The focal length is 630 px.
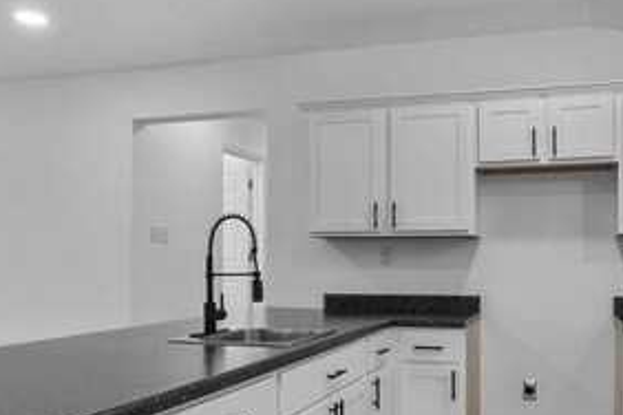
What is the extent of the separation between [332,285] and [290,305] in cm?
32

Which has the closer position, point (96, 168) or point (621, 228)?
point (621, 228)

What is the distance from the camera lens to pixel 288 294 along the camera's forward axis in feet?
13.7

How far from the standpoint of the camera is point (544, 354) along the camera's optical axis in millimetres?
3489

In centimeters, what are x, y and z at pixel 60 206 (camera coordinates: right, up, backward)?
(-180, -2, -504)

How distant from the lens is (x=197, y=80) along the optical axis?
15.1 ft

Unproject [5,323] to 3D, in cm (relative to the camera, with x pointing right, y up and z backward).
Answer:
(-228, -92, -521)

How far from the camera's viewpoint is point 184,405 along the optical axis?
154cm

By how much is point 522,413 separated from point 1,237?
409cm

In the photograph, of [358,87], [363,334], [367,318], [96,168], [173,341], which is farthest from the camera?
[96,168]

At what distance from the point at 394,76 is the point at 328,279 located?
1354 millimetres

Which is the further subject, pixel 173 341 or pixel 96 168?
pixel 96 168

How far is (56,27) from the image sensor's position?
13.9ft

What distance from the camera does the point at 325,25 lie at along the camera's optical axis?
381 centimetres

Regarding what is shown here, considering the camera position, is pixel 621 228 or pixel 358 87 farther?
pixel 358 87

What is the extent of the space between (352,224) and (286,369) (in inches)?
65.7

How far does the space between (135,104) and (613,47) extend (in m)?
3.24

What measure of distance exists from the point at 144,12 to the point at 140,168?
1314 millimetres

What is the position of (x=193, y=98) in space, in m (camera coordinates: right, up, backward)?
(-0.77, 0.73, -4.60)

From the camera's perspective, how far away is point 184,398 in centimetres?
152

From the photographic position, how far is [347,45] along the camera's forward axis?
408 centimetres

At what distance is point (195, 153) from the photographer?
17.8ft

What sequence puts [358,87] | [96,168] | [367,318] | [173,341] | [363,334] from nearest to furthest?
[173,341] < [363,334] < [367,318] < [358,87] < [96,168]
